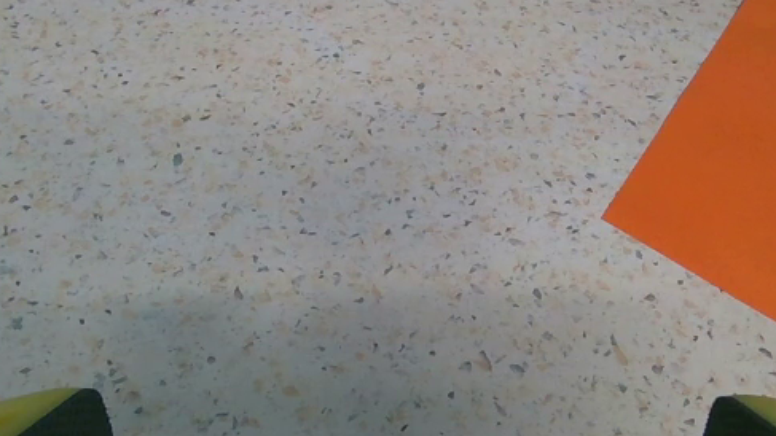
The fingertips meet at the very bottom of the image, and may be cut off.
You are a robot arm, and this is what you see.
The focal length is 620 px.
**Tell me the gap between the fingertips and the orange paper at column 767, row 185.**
Around 20 cm, I'd say.

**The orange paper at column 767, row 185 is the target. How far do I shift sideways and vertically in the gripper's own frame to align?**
The gripper should go 13 cm to the right and 3 cm down.

